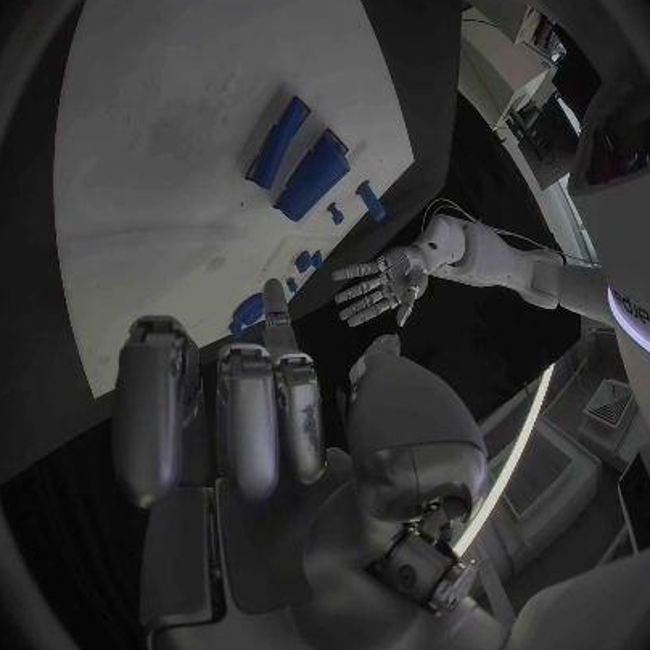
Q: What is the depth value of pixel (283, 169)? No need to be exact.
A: Approximately 156 mm.
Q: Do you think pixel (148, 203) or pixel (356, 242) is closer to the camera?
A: Pixel (148, 203) is in front.
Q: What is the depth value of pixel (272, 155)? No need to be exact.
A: About 129 mm from the camera.
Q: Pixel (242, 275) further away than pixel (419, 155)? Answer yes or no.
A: no
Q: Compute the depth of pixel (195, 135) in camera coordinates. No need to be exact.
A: 97 mm, roughly.
